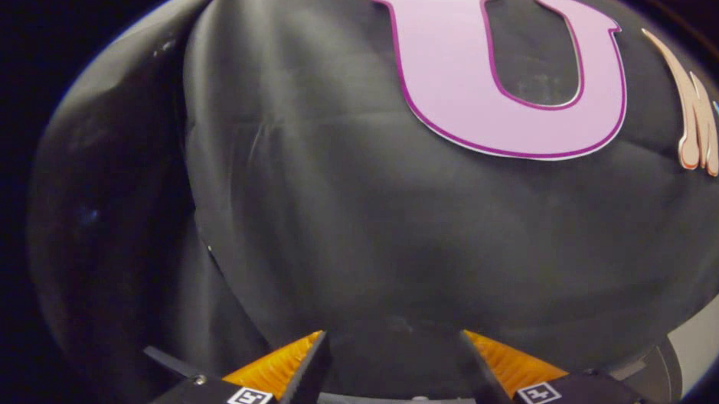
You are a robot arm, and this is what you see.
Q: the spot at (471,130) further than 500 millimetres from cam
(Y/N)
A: N
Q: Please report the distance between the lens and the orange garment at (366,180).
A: Not in view
